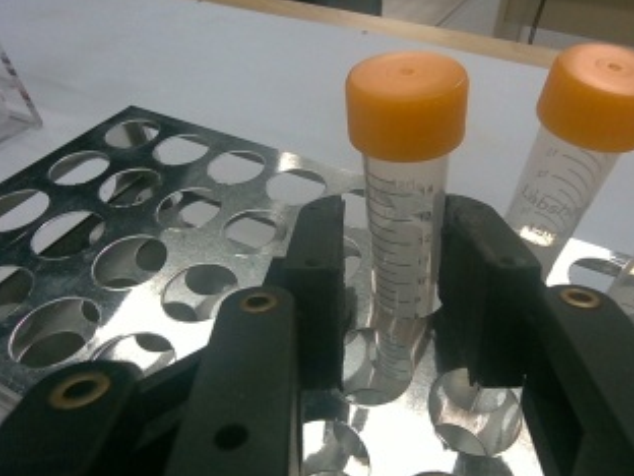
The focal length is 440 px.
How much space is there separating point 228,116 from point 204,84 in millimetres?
56

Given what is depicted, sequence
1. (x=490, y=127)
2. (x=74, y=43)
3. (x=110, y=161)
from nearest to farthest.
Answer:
(x=110, y=161), (x=490, y=127), (x=74, y=43)

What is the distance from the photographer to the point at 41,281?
0.119 meters

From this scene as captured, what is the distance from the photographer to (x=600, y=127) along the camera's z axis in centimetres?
7.3

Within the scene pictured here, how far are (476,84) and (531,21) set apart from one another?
4.120 ft

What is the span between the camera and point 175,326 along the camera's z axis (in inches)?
4.15

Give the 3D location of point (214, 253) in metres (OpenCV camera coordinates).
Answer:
(-0.027, 0.004, 0.123)

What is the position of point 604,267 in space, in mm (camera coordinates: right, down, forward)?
(70, 7, 101)

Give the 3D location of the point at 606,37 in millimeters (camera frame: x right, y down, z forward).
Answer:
(861, -598, 1228)

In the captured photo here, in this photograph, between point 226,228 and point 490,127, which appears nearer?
point 226,228

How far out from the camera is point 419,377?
0.285ft

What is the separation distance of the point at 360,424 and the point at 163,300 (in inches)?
2.31

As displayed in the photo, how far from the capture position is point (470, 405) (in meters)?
0.080

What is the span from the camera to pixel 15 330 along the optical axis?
0.108 meters

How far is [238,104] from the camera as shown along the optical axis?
330mm

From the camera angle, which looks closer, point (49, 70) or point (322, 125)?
point (322, 125)

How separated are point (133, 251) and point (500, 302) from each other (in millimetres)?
98

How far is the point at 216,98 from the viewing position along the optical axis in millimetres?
338

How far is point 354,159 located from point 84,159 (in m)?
0.157

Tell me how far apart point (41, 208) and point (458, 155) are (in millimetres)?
244

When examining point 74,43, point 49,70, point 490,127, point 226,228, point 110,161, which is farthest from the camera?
point 74,43

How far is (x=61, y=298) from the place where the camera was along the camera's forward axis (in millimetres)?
115

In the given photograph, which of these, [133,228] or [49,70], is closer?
[133,228]
